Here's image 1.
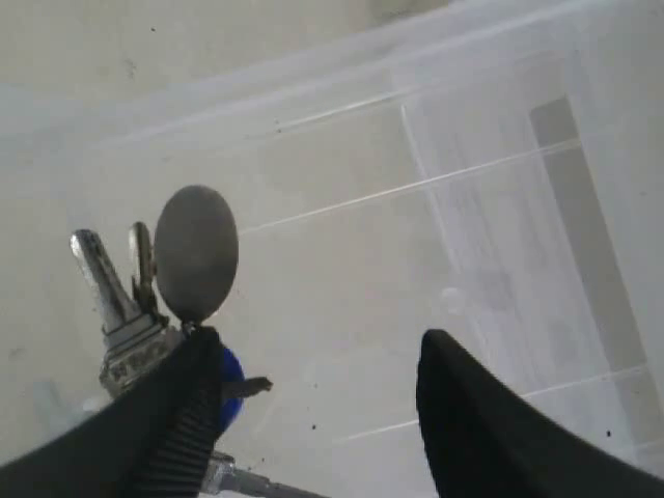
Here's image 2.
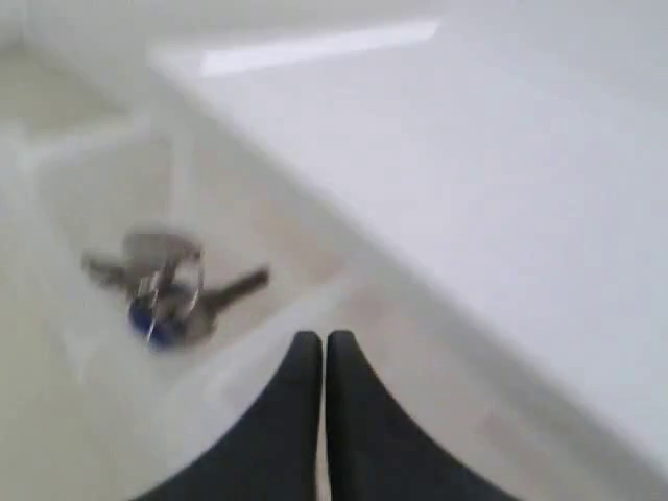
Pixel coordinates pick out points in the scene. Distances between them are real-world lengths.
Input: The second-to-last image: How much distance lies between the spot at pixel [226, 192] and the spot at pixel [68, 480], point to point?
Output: approximately 22.3 cm
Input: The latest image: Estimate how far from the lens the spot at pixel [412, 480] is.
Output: approximately 6.3 cm
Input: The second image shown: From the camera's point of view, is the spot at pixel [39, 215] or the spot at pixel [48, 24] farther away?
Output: the spot at pixel [48, 24]
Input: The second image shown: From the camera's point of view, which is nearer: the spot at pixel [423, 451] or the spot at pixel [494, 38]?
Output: the spot at pixel [423, 451]
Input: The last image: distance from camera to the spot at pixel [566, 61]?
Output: approximately 38.5 cm
